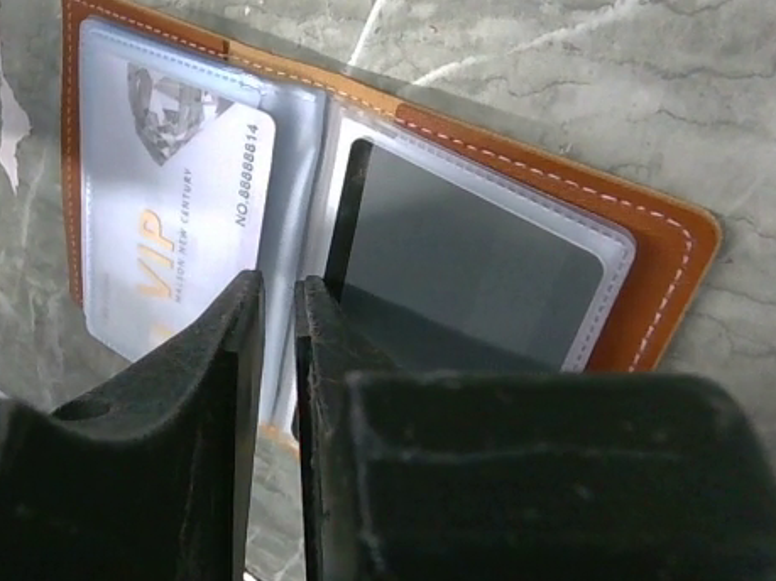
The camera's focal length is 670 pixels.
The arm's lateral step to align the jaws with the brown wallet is six centimetres to the right.
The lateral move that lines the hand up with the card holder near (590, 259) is five centimetres to the right.
